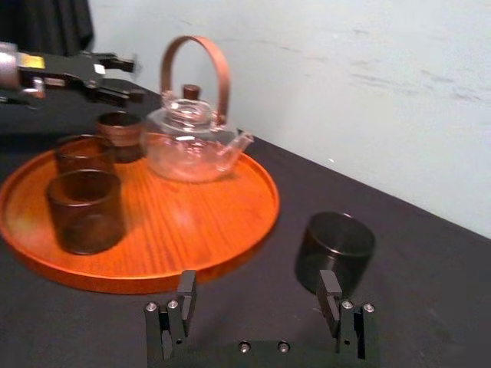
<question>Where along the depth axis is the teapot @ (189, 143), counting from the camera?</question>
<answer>I'd estimate 403 mm.</answer>
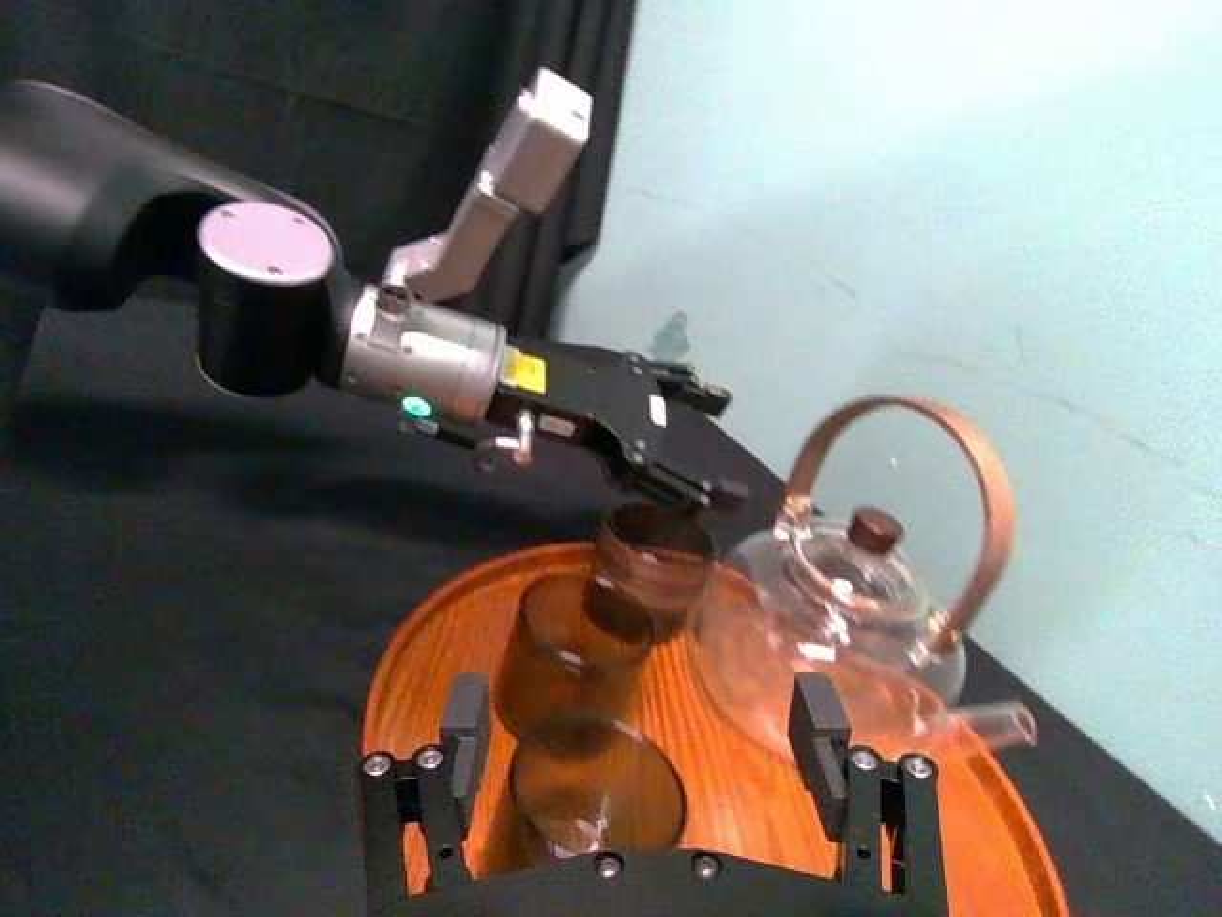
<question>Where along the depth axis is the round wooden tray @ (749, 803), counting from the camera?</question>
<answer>I'd estimate 356 mm.</answer>
